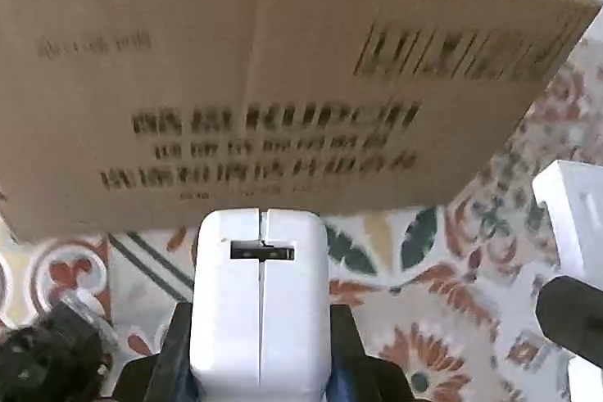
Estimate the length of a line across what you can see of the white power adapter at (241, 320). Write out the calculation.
Actual size: about 2.9 cm
Opposite edges: (191, 319), (328, 322)
Size in pixels = sqrt((328 - 191)^2 + (322 - 319)^2) = 137 px
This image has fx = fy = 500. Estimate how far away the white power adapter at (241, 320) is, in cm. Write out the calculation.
Depth = focal length * actual size / size in pixels = 500 * 2.9 / 137 = 10.6 cm
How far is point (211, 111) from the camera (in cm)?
16.6
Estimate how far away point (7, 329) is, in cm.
20.7
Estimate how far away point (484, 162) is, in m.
0.234
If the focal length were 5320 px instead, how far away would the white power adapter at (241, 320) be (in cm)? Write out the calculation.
Depth = focal length * actual size / size in pixels = 5320 * 2.9 / 137 = 112.6 cm
